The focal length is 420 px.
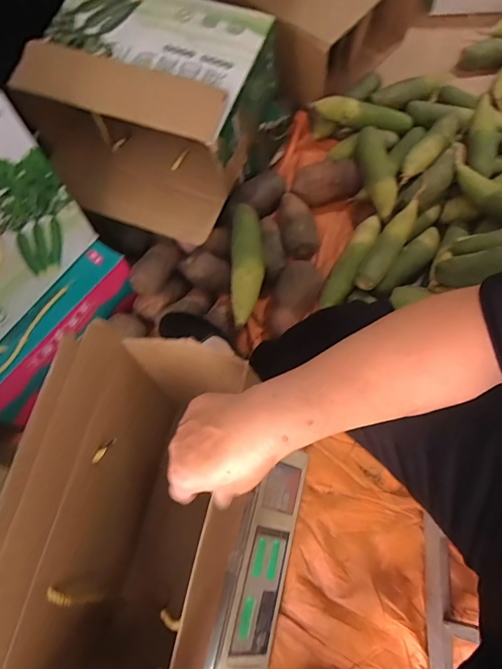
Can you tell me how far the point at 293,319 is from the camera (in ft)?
2.61

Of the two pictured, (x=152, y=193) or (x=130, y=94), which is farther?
(x=152, y=193)

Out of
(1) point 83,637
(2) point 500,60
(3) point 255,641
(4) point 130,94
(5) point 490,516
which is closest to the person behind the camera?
(5) point 490,516

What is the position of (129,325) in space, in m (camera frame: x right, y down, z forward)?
(-0.223, -0.013, 0.798)

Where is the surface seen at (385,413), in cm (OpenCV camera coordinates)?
(9.4, 5.6, 28.3)

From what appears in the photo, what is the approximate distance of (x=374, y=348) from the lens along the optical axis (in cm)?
27.7

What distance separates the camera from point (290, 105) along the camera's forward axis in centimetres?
103.4

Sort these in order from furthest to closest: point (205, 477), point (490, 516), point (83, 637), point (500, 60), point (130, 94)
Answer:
point (500, 60) > point (130, 94) > point (83, 637) > point (490, 516) > point (205, 477)

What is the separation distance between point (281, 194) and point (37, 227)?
464mm

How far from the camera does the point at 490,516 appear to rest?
0.39 m

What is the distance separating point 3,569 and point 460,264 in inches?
29.06

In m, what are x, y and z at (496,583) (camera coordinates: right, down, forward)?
(0.253, 0.256, 0.394)

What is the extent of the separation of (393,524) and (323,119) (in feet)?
2.80

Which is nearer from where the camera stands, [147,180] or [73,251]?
[73,251]

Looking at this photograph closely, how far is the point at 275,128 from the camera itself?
950mm

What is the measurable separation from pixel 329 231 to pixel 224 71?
1.121ft

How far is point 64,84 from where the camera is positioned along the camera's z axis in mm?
704

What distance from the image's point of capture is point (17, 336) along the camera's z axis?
719 mm

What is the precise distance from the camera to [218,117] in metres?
0.67

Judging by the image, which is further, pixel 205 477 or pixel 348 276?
pixel 348 276

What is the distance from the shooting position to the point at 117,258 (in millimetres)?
744

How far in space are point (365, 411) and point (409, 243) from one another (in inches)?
25.54

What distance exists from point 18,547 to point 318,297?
636 millimetres
